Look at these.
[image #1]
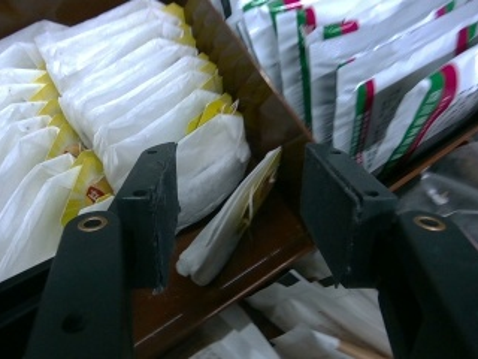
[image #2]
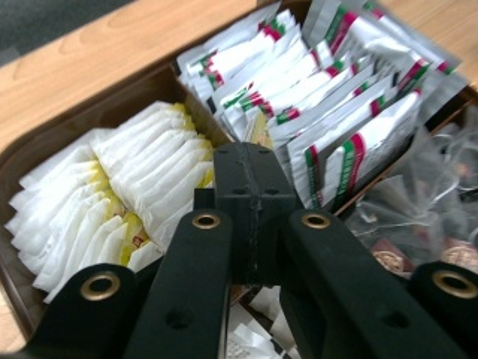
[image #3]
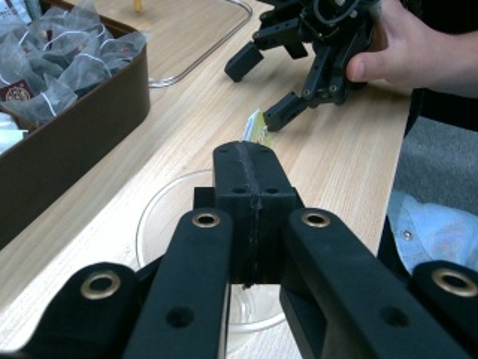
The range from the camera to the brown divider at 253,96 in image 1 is 12.8 cm.
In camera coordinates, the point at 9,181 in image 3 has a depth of 18.4 cm.
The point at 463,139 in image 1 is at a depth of 11.9 cm.
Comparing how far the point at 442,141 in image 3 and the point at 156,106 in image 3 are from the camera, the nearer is the point at 156,106 in image 3.
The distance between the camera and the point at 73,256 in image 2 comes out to 15.7 cm.
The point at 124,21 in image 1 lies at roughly 12.6 cm from the camera.
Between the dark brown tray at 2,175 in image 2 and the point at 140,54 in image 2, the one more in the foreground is the dark brown tray at 2,175 in image 2.
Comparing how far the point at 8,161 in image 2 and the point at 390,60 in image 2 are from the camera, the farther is the point at 390,60 in image 2.
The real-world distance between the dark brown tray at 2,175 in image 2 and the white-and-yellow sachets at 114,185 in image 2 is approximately 5.4 cm.
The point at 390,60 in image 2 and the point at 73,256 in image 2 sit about 20.3 cm from each other.
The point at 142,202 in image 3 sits 24.0 cm from the camera.
